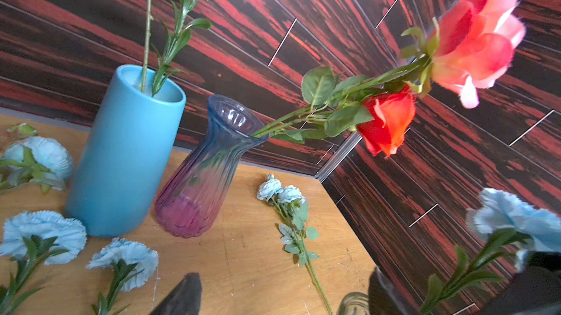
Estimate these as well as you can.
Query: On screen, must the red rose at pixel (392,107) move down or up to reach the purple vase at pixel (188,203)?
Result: down
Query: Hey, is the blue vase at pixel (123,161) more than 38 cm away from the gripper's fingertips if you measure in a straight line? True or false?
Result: false
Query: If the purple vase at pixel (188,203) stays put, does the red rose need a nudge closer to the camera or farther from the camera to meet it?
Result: farther
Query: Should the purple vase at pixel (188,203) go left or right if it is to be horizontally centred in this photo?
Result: right
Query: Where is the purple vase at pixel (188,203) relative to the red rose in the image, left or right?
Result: left
